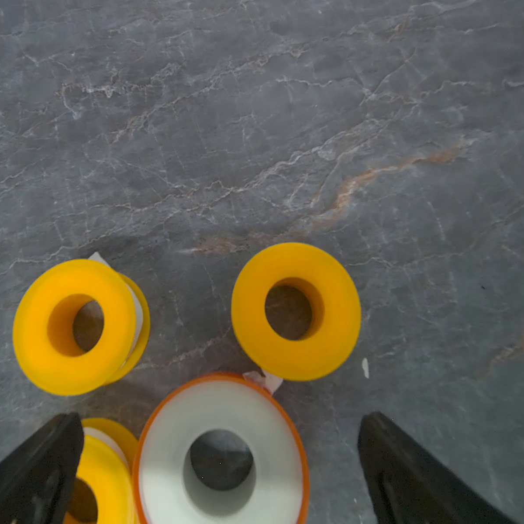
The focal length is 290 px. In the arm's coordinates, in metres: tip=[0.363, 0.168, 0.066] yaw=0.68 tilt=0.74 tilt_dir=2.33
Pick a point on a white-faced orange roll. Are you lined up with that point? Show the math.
White-faced orange roll: pixel (218, 454)
Spot straight below the gripper: (226, 409)
Offset right in the picture ≈ -0.005 m
Offset up in the picture ≈ -0.023 m
Picture right, in the arm's axes = (cos(yaw), sin(yaw)) = (cos(0.68), sin(0.68)) = (0.778, 0.629)
Picture up, in the arm's axes = (-sin(yaw), cos(yaw)) = (-0.629, 0.778)
Move = offset right * picture right + offset up * picture up = -0.005 * (0.778, 0.629) + (-0.023) * (-0.629, 0.778) = (0.011, -0.021) m
Target = tip + move = (0.363, 0.168) + (0.011, -0.021) = (0.374, 0.147) m
Length of the move = sqrt(0.011^2 + (-0.021)^2) = 0.024 m
Lined up (within 0.02 m)? 0.024 >= 0.02, so no
